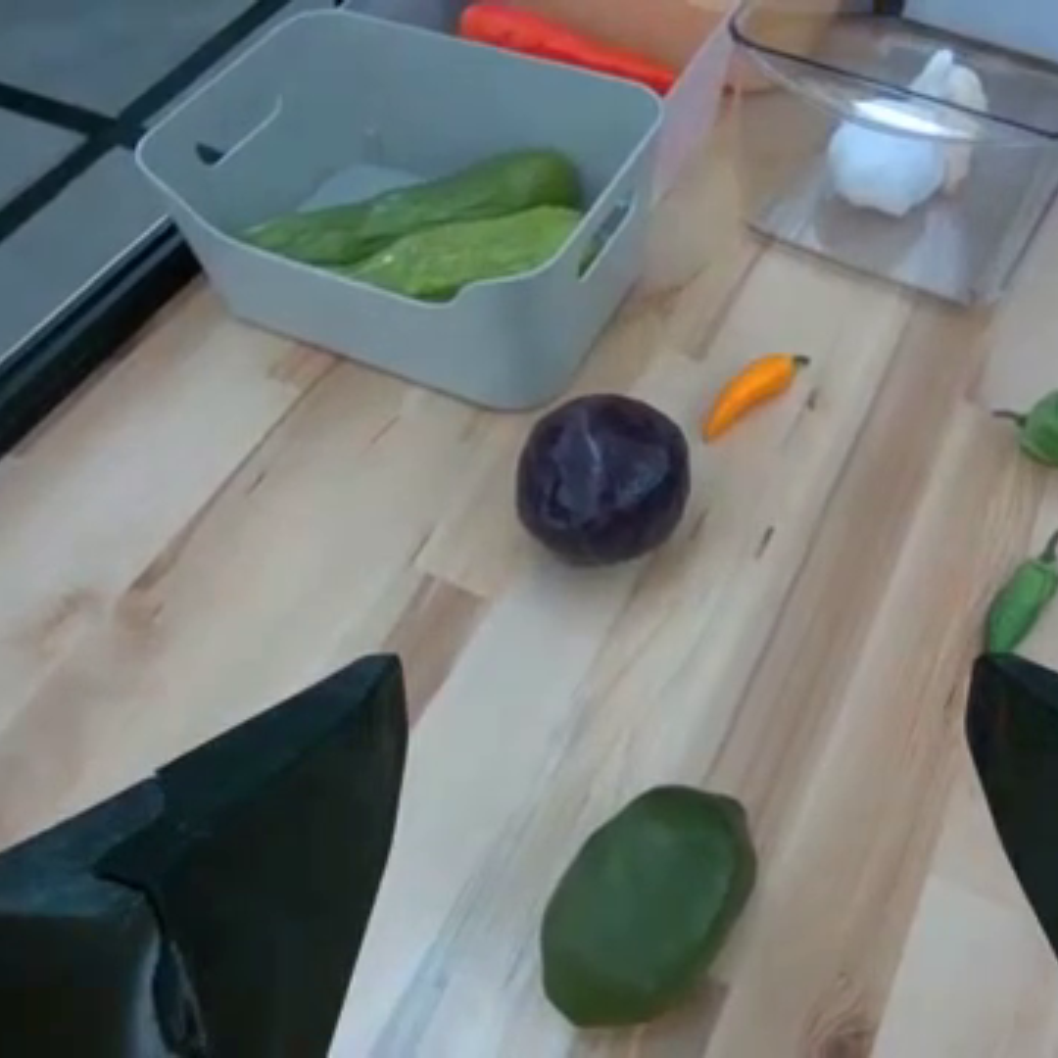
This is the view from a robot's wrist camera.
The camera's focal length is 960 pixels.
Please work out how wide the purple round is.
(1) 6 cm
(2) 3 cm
1
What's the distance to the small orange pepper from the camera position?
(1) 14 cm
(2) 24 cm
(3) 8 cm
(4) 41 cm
4
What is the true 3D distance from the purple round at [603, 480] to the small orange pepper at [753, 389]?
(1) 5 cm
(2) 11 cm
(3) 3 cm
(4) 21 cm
2
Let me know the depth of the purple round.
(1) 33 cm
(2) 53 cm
1
